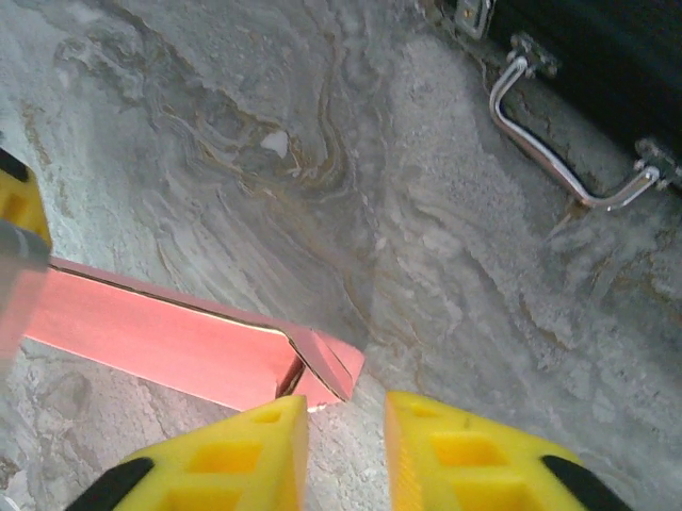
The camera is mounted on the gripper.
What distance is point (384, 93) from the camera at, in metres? 0.288 metres.
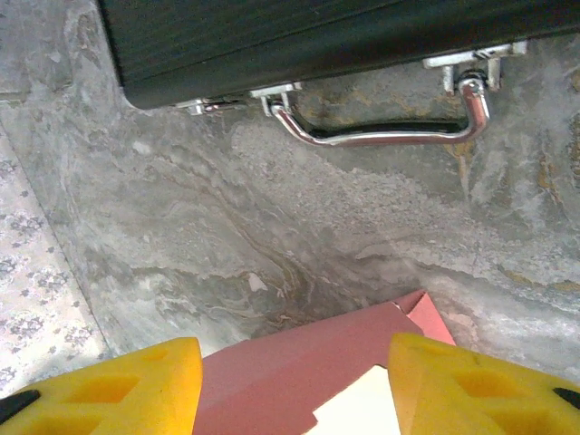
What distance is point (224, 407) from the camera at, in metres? 0.115 metres.
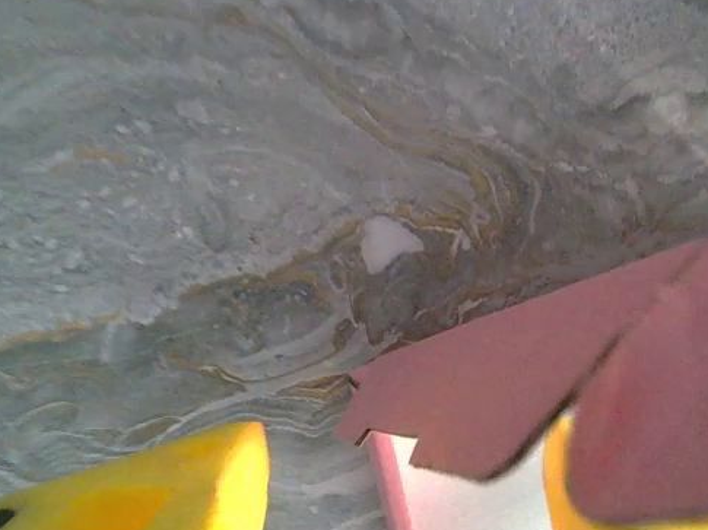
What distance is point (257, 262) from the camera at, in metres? 0.187 metres.
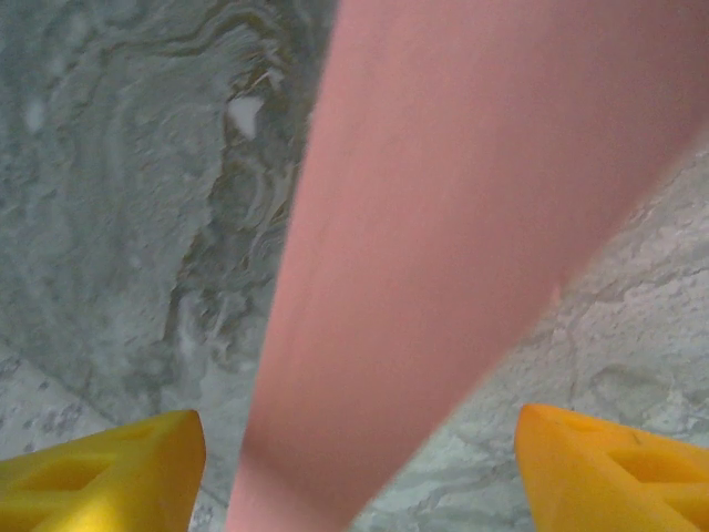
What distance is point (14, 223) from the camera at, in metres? 0.385 metres.
